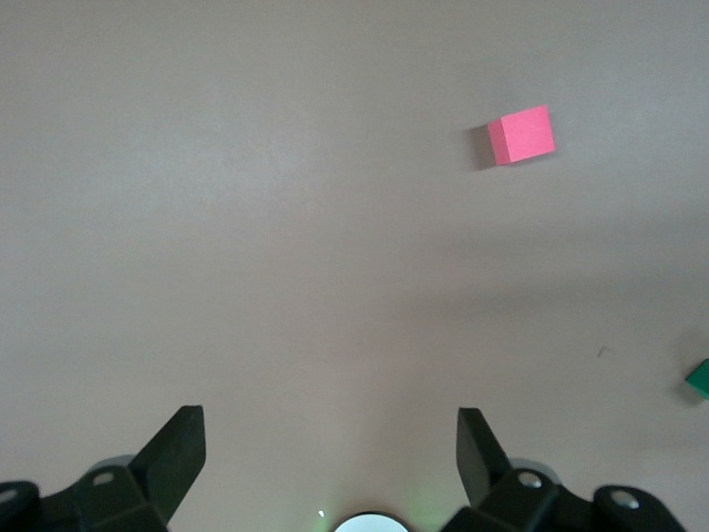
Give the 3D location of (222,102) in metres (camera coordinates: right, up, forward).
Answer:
(-0.190, 0.235, 0.596)

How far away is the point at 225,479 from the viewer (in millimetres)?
701

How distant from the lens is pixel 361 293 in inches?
25.33

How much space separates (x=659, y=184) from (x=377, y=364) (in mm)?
487

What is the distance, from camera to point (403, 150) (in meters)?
0.606

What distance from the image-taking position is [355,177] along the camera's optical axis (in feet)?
2.012

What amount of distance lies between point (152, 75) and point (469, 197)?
476 mm

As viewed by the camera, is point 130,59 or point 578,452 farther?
point 578,452

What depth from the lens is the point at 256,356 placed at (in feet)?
2.173

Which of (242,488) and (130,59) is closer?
(130,59)

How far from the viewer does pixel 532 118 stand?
1.776 ft

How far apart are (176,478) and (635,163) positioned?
2.263ft

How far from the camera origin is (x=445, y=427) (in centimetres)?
68.1

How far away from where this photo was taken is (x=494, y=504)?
0.098 metres

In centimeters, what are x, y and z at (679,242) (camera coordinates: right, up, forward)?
(47.3, 4.2, 62.5)

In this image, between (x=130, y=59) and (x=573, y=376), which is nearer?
(x=130, y=59)

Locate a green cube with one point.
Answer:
[698,379]

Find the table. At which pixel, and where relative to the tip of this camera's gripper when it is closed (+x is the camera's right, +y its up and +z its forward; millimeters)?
(331, 416), offset (-31, -168, 515)
